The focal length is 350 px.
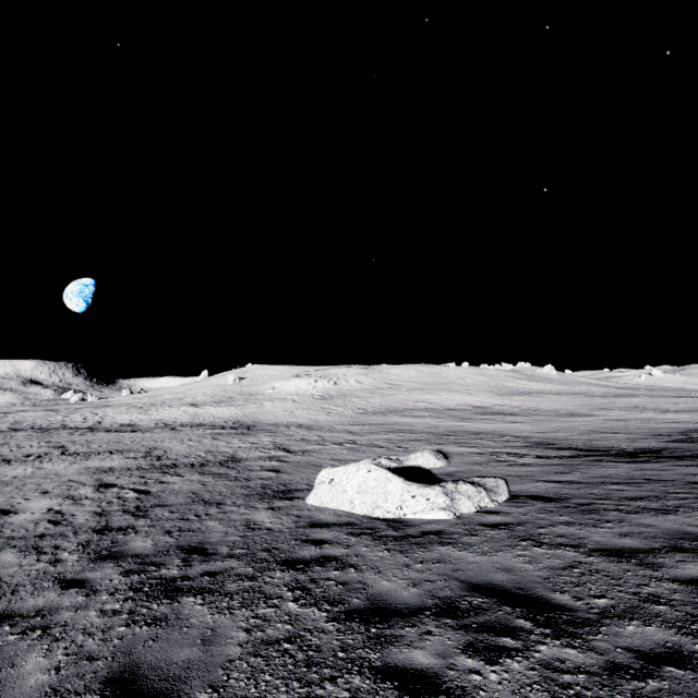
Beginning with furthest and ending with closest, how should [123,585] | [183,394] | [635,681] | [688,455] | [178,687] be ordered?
[183,394], [688,455], [123,585], [178,687], [635,681]

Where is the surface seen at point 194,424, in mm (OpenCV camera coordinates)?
(-15794, 7758, 35719)

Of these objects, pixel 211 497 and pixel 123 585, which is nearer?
pixel 123 585

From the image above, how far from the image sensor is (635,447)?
1736cm

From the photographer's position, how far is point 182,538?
25.7ft

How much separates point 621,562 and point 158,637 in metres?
6.34

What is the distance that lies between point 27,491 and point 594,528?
1774 centimetres

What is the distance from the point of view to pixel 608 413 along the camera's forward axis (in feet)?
117

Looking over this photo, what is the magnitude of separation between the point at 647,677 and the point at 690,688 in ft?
0.90

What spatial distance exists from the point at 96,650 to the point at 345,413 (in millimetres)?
37484

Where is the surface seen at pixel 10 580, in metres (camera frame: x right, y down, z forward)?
(-5.91, 4.04, 6.09)

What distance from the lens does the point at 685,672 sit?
300 centimetres

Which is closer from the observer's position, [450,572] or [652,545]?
[450,572]

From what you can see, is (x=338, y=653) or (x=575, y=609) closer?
(x=338, y=653)

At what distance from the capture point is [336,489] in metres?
9.73

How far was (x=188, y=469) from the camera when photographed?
15844 mm

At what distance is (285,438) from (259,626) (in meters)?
21.0

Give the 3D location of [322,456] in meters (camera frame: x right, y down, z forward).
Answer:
(-1.39, 5.58, 18.14)

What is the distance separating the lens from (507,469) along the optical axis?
13625 mm

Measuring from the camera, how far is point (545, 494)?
9508mm

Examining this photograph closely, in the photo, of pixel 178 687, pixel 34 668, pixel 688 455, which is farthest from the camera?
pixel 688 455

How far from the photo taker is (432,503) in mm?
8328

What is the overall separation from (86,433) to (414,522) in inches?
1324
